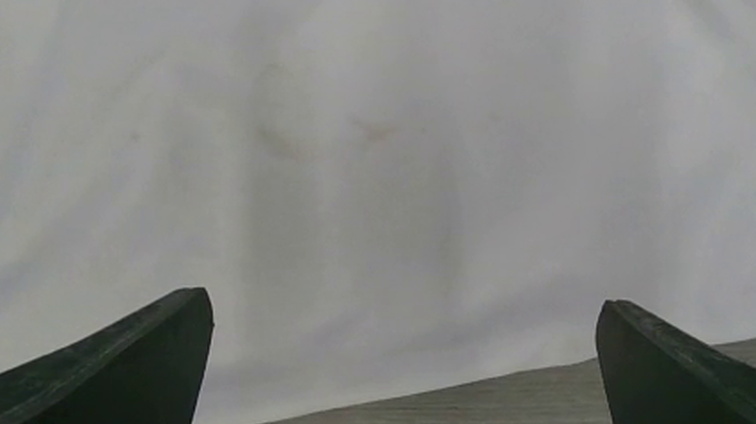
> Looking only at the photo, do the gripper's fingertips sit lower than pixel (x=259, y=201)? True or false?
True.
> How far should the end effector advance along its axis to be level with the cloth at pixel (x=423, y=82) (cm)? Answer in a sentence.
The forward offset of the cloth at pixel (x=423, y=82) from the gripper's fingertips along the tool axis is 12.2 centimetres.
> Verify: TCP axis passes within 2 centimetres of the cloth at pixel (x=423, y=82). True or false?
false
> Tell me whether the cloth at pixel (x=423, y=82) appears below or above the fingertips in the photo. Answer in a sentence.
The cloth at pixel (x=423, y=82) appears above the fingertips in the photo.
